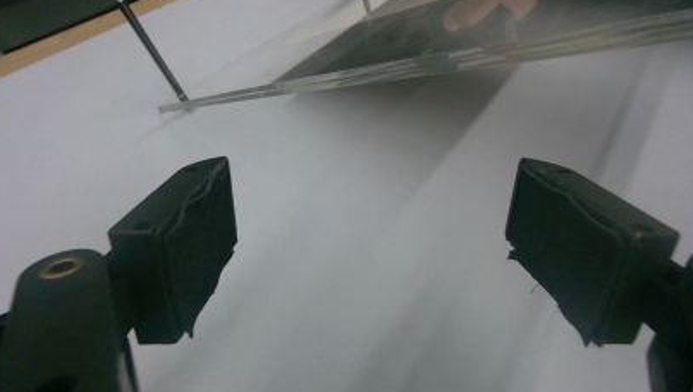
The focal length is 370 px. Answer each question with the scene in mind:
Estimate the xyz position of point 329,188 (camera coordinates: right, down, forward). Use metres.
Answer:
(-0.009, -0.004, 0.202)

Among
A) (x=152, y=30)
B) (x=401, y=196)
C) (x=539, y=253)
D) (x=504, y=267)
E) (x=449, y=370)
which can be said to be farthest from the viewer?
(x=152, y=30)

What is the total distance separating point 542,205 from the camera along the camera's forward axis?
91mm

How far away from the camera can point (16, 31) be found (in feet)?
4.391

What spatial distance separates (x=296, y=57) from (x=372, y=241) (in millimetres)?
188

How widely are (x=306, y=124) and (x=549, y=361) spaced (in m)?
0.179

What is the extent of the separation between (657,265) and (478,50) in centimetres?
7.4

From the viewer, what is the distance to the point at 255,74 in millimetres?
286

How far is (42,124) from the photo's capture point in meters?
0.261

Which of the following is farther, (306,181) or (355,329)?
(306,181)

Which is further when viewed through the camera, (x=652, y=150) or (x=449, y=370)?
(x=652, y=150)

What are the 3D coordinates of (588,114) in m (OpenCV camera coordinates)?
(0.150, -0.051, 0.230)

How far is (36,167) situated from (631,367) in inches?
12.64

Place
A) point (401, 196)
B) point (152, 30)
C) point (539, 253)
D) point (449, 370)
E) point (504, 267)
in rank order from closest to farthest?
point (539, 253)
point (449, 370)
point (504, 267)
point (401, 196)
point (152, 30)

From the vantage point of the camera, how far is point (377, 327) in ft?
0.491

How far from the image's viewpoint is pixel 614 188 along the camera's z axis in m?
0.189

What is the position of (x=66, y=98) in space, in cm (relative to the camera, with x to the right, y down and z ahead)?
(-21.3, -7.4, 28.2)

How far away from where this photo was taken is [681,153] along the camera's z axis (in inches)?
7.95

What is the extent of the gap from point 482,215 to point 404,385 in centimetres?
8.9

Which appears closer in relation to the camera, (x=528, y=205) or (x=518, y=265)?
(x=528, y=205)

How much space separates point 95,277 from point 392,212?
140mm

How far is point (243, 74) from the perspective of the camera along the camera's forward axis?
0.943 feet

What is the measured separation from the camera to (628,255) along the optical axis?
0.070 metres
